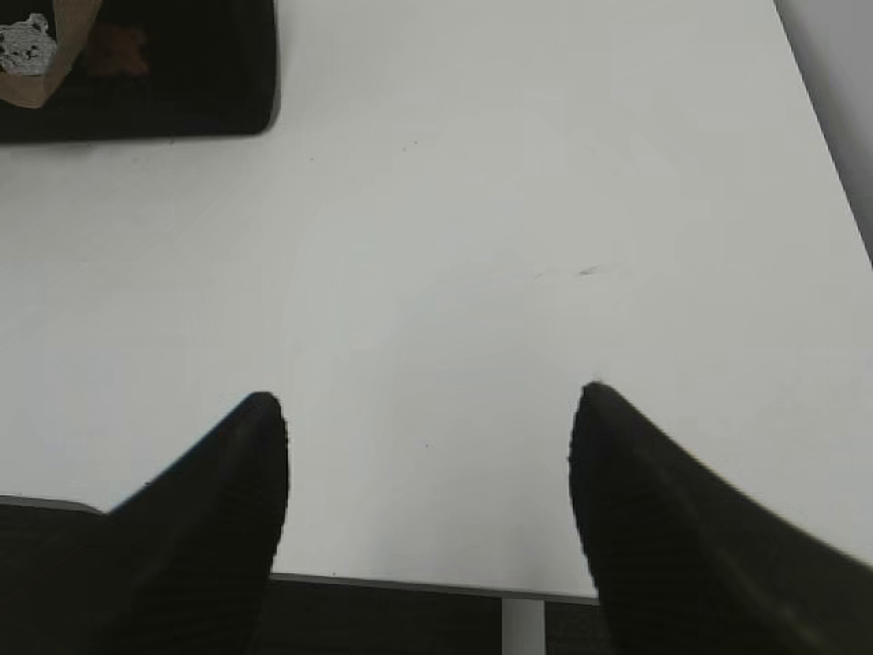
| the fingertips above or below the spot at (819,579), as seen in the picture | above |
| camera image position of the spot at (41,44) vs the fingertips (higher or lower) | higher |
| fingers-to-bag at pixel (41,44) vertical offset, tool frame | 0.048 m up |
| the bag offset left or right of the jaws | 0.218 m to the left |
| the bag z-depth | 0.386 m |
